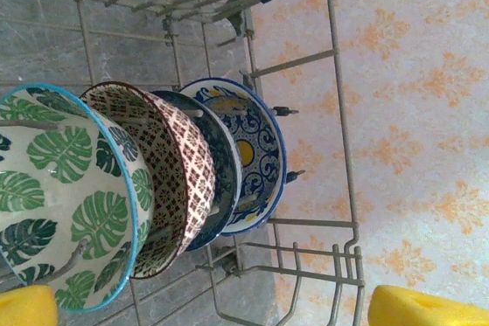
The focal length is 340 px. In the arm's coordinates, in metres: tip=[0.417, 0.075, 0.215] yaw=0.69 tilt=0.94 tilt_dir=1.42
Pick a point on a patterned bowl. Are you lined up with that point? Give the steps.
Patterned bowl: at (54, 203)
Going straight down, the gripper lands at: (21, 252)
Gap right in the image ~ 0.020 m
Gap up in the image ~ 0.031 m
Image right, in the arm's axes = (cos(yaw), sin(yaw)) = (cos(0.69), sin(0.69)) = (0.771, 0.637)
Image up, in the arm's axes = (-sin(yaw), cos(yaw)) = (-0.637, 0.771)
Move = gap right * image right + gap up * image up = 0.020 * (0.771, 0.637) + 0.031 * (-0.637, 0.771) = (-0.004, 0.037) m
Target = tip + move = (0.417, 0.075) + (-0.004, 0.037) = (0.413, 0.112) m
Length of the move = sqrt((-0.004)**2 + 0.037**2) = 0.037 m
Lined up (within 0.02 m)? 0.037 >= 0.02, so no
